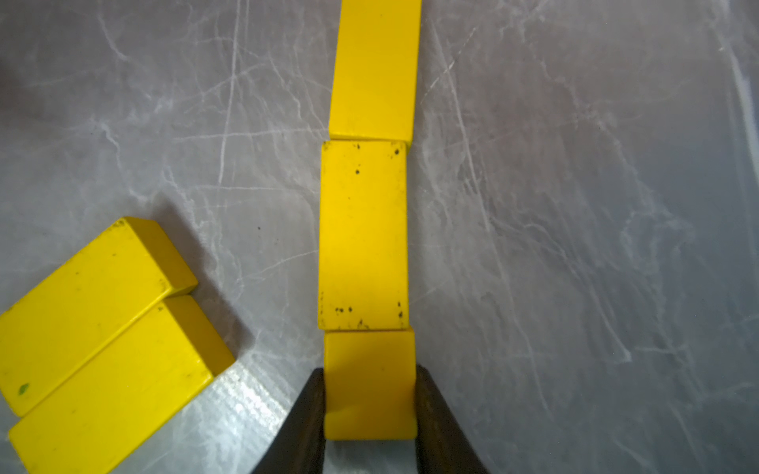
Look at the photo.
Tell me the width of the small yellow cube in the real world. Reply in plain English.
About 1.2 inches.

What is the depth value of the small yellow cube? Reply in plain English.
About 3.4 inches.

